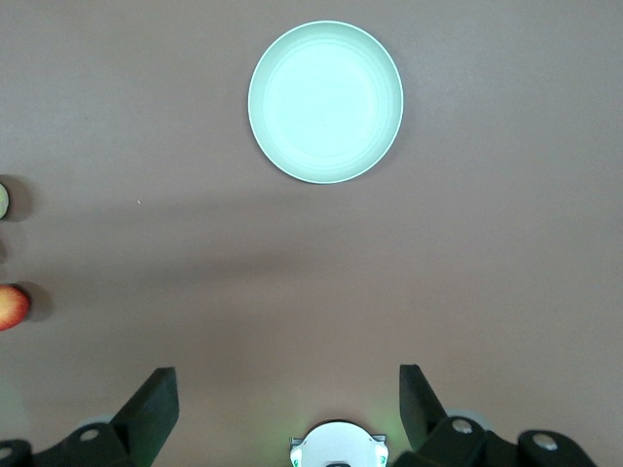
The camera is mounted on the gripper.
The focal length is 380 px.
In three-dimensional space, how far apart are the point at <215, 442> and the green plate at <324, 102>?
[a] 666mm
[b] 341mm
a
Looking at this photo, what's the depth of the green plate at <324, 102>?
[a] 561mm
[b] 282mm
a
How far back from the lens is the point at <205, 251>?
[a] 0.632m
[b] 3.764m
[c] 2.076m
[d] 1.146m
a
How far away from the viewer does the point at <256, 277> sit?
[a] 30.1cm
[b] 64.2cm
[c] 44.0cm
b
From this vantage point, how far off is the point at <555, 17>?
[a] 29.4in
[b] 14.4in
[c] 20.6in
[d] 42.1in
c
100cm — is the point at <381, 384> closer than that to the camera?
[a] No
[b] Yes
b
